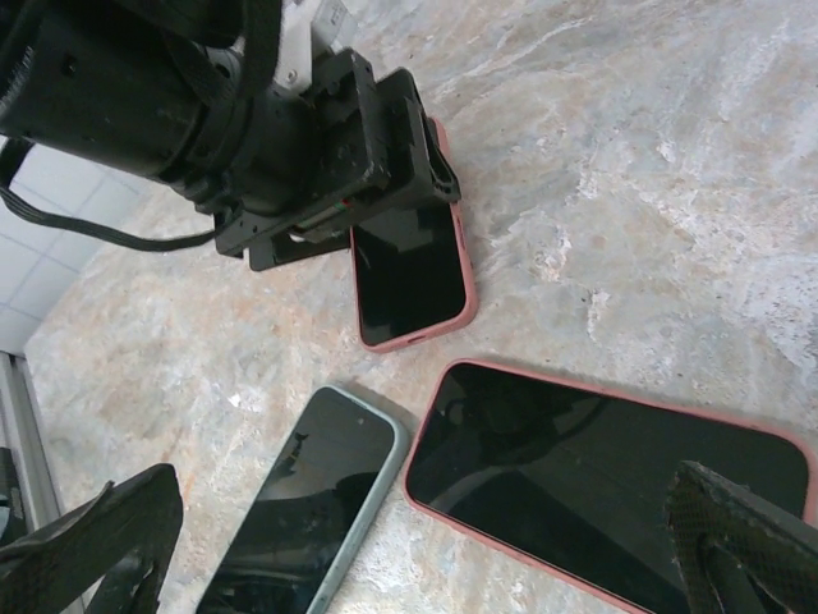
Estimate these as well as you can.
Which side of the image, right or left, is nearer to the pink case seen at column 754, row 425? right
Would the centre of the photo get closer to the pink case seen at column 754, row 425 if the pink case seen at column 754, row 425 were nudged slightly rightward? no
